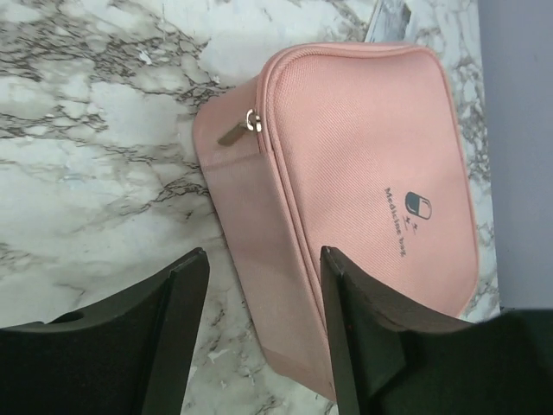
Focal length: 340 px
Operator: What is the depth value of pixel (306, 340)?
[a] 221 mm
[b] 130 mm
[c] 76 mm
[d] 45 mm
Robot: [a]
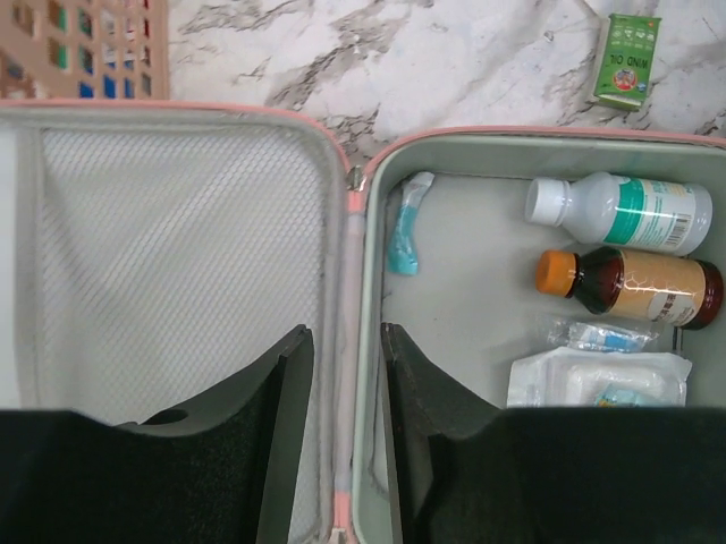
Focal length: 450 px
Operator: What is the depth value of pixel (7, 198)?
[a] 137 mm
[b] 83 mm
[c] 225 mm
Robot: [c]
